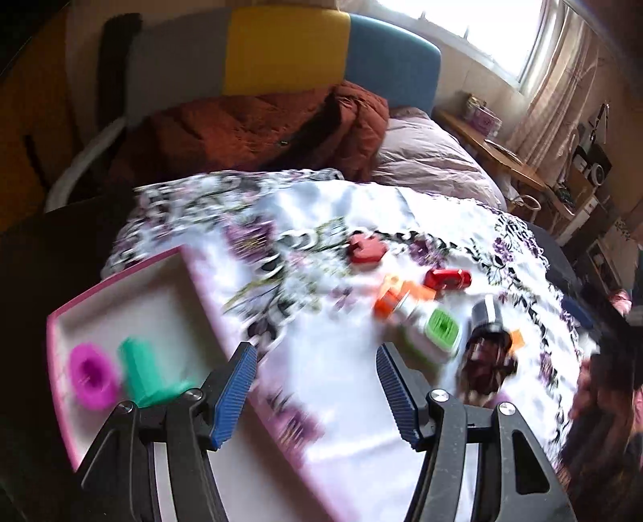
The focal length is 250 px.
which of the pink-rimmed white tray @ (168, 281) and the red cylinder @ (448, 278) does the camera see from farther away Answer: red cylinder
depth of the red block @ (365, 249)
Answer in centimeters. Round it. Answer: 28
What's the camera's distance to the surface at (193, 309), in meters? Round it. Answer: 0.21
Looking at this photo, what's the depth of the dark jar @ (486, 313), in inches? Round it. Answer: 9
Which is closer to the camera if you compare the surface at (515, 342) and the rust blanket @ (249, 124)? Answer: surface at (515, 342)
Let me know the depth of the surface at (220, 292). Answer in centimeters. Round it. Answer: 23
